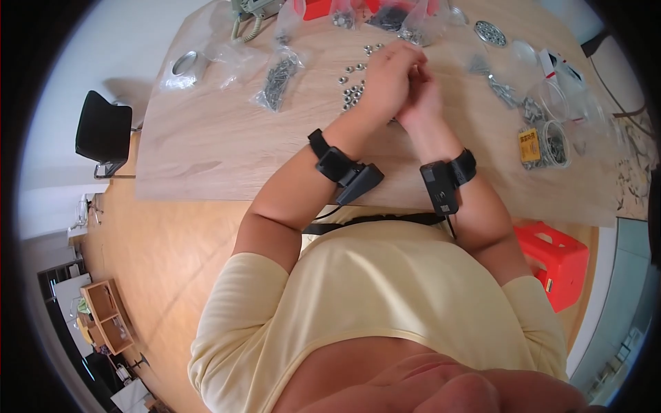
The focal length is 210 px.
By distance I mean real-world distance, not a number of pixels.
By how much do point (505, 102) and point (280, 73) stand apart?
0.444 metres

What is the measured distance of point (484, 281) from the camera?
6.84 inches

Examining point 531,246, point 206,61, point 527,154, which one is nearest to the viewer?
point 527,154

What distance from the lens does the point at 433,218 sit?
364 mm

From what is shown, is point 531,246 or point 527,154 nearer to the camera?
point 527,154

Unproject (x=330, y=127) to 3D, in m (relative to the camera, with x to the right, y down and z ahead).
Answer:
(-0.016, -0.110, 0.245)

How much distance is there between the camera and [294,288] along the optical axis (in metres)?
0.207

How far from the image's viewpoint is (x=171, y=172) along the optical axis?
0.397 meters

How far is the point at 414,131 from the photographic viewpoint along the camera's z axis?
25.6 centimetres

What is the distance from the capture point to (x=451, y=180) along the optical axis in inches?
9.30

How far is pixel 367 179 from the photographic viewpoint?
27.4 centimetres

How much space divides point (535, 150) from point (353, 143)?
0.317m

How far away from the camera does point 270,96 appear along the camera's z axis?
1.121ft

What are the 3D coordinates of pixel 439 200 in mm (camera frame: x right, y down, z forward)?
(117, -21, 239)

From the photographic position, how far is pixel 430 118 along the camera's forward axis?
23.6 centimetres

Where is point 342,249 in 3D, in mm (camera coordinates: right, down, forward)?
(-2, 35, 228)

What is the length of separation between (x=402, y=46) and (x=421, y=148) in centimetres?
13.8

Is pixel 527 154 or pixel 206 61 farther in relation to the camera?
pixel 206 61

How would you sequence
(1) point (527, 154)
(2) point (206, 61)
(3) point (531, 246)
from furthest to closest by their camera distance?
(3) point (531, 246) → (2) point (206, 61) → (1) point (527, 154)

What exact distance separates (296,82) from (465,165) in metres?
0.325

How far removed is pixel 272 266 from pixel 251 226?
7.4 centimetres

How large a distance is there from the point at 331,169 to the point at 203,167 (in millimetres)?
326

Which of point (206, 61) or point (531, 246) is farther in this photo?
point (531, 246)
